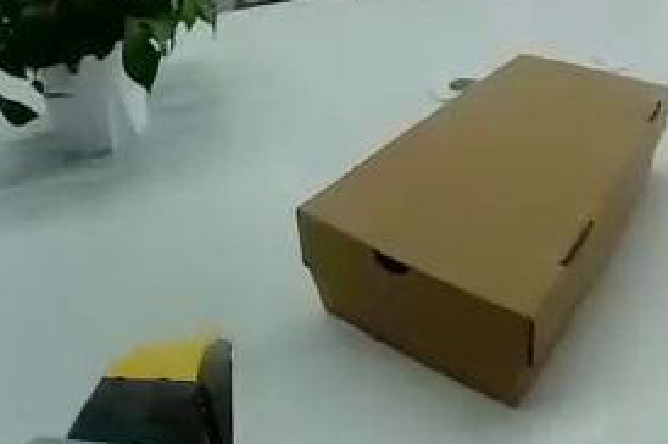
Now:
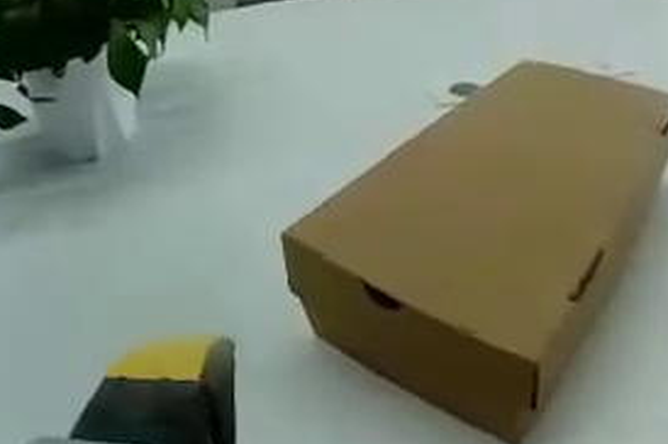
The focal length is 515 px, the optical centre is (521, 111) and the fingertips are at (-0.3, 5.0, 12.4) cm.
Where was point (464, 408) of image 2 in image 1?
[464, 372]
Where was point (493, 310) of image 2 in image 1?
[491, 274]
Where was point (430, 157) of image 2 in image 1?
[429, 144]
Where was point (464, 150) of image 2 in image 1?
[461, 138]
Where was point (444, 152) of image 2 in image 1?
[442, 140]
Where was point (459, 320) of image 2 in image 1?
[460, 280]
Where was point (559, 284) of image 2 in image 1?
[551, 249]
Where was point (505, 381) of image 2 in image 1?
[503, 341]
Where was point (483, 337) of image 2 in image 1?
[482, 294]
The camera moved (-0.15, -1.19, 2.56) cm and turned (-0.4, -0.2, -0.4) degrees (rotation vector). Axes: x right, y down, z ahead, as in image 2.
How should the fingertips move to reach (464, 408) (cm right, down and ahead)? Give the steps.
Same point in image 1: (464, 372)
Lens distortion: too large to triangulate
Depth: about 24.3 cm
Right of the camera: about -3.1 cm
Down from the camera: about 16.0 cm
From the fingertips = (right, down, depth) - fingertips = (-3.1, 16.0, 24.3) - (-0.3, 5.0, 12.4) = (-2.8, 11.0, 11.9) cm
Between the fingers? no
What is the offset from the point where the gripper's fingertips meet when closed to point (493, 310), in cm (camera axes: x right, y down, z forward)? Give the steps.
Same point in image 1: (491, 274)
Lens distortion: too large to triangulate
Depth: about 21.9 cm
Right of the camera: about -1.3 cm
Down from the camera: about 9.0 cm
From the fingertips = (right, down, depth) - fingertips = (-1.3, 9.0, 21.9) - (-0.3, 5.0, 12.4) = (-1.0, 4.0, 9.5) cm
Between the fingers? no
